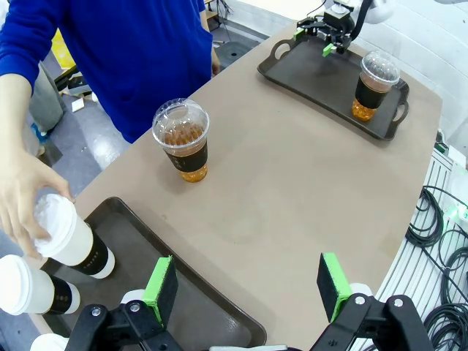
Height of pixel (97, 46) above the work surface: 184mm.
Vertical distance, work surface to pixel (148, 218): 0mm.
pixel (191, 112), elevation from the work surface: 167mm.
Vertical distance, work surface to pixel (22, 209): 232mm.
